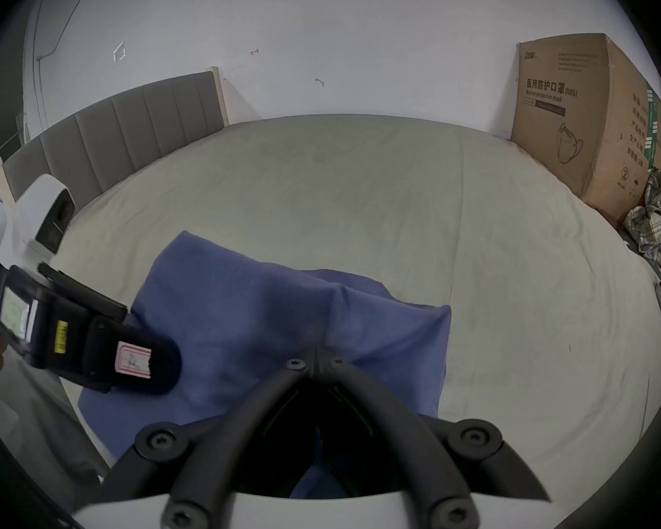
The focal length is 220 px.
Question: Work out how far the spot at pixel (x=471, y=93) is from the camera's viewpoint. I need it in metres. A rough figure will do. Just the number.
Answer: 0.64

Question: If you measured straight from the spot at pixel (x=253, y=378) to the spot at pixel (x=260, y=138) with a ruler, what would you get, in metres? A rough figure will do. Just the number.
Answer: 0.65

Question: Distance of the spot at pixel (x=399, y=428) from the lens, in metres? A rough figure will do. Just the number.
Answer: 0.05

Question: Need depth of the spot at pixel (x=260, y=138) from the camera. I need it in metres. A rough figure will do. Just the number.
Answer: 0.57

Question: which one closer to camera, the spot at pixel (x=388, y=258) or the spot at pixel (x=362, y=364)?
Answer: spot at pixel (x=362, y=364)

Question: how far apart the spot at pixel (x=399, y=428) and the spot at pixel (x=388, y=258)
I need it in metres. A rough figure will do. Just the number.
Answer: 0.16

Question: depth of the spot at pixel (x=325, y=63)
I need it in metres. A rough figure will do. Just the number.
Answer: 0.73

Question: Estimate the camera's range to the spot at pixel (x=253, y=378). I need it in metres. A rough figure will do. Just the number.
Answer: 0.12

